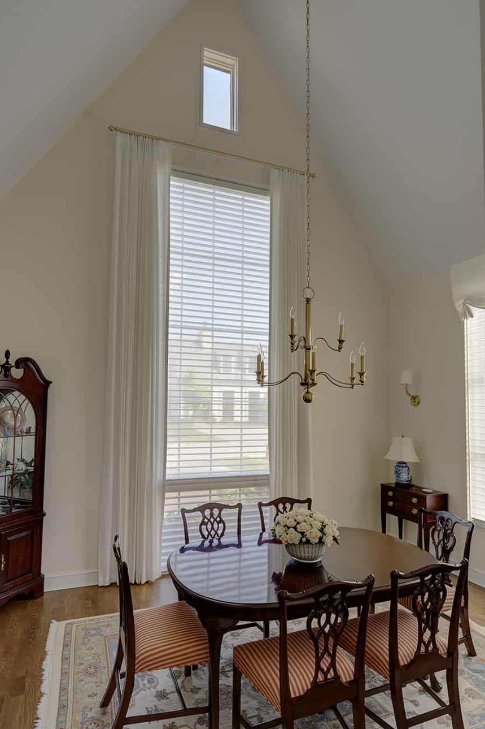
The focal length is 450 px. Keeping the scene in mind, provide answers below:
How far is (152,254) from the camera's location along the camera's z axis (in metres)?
4.23

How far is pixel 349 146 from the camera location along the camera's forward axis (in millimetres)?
4831

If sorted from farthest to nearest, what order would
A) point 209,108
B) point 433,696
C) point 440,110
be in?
point 209,108, point 440,110, point 433,696

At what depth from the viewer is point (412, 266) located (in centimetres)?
503

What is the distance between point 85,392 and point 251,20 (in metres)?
4.15

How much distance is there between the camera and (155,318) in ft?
13.8

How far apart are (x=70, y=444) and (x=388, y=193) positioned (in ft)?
13.1

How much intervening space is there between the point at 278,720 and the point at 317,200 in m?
4.74

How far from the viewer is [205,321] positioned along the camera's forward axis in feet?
15.0

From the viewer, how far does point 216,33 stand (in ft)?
15.5

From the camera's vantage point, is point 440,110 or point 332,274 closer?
point 440,110

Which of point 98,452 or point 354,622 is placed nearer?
point 354,622

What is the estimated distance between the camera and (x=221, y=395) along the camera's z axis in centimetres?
458

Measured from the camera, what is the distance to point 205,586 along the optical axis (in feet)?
7.22

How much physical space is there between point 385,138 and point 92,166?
2.75m

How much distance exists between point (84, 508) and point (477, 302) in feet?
13.1

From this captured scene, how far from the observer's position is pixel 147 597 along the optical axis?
3.68 m

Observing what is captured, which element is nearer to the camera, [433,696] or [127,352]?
[433,696]

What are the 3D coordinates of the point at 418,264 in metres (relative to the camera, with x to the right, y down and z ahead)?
(1.89, -1.07, 4.95)

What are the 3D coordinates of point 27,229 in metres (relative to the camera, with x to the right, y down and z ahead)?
(-1.87, -1.17, 3.94)

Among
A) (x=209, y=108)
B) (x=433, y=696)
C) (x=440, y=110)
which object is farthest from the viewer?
(x=209, y=108)

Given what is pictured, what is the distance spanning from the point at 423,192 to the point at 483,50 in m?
3.56

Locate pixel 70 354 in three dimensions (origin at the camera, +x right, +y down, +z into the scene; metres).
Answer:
(-1.54, -0.09, 4.02)
